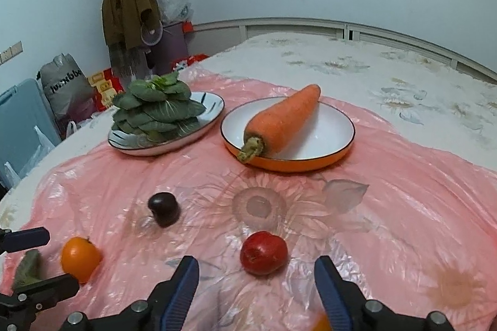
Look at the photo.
Operator: Comparing the red fruit at pixel (x=263, y=253) with the carrot, which is smaller in real life?
Robot: red fruit
Operator: is the orange-rimmed bowl at pixel (x=324, y=141) farther from the camera than the red fruit at pixel (x=263, y=253) or closer? one word please
Robot: farther
Operator: Which is it for the patterned plate at pixel (x=210, y=105) to reach the dark plum: farther from the camera, or closer to it?
Robot: closer
Operator: The spot occupied by the carrot at pixel (x=282, y=118) is where the red fruit at pixel (x=263, y=253) needs to end up; what move in the camera's left/right, up/down and forward/back directions gets it there? (in centimeters) Use signs: + is right and down and forward.
Robot: [2, -13, 9]
Operator: For the orange-rimmed bowl at pixel (x=324, y=141) to end up at the dark plum, does it shift right or left?
Robot: left
Operator: The red fruit at pixel (x=263, y=253) won't move. To reach it, does the orange-rimmed bowl at pixel (x=324, y=141) go up or down in the image?
Robot: down
Operator: Which way in the image, up or down, should the robot move the dark plum to put it at the carrot?
Robot: up
Operator: Relative to the dark plum, is the patterned plate at pixel (x=210, y=105) up or down in the image?
Robot: up
